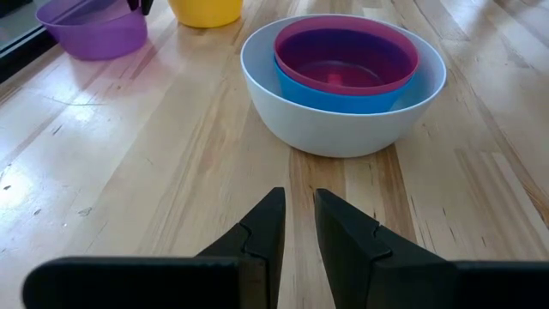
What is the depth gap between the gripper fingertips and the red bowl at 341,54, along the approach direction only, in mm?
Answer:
Roughly 206 mm ahead of the tips.
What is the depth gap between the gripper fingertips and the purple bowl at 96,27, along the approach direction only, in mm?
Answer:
Roughly 236 mm ahead of the tips.
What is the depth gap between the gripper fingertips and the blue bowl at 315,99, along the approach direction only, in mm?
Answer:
Roughly 105 mm ahead of the tips.
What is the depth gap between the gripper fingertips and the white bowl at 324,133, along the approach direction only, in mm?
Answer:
Roughly 88 mm ahead of the tips.
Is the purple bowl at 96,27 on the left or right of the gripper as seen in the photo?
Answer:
Pretty sure it's left.
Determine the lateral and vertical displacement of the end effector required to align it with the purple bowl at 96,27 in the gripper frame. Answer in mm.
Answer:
Move the gripper 210 mm left and 87 mm up.
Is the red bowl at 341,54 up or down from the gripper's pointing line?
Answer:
To aim directly at the red bowl at 341,54, the end effector must shift, in its own frame, up.
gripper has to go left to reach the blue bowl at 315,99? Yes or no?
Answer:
no
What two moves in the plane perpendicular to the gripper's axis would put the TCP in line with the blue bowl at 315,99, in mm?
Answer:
To line the gripper up with the blue bowl at 315,99 in its own frame, it should move 17 mm right and 26 mm up.
